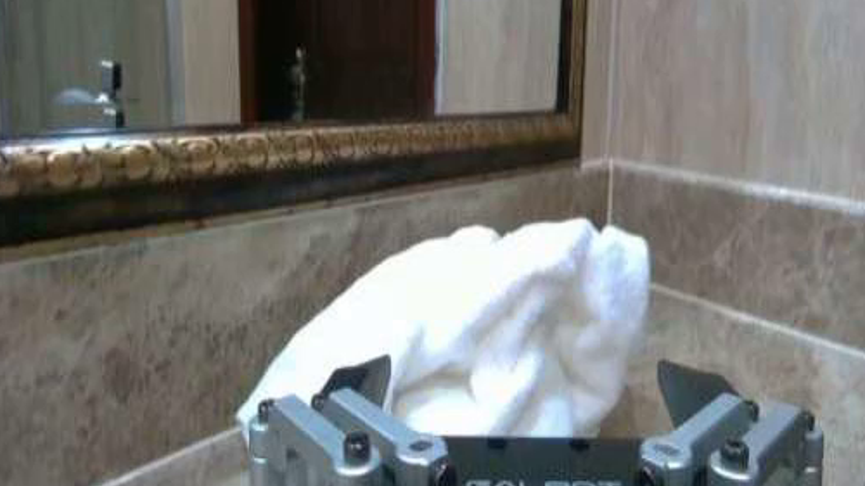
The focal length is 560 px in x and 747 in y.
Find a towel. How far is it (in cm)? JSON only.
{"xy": [511, 336], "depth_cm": 37.8}
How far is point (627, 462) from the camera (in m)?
0.13
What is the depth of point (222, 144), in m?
0.39
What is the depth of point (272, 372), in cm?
34.7
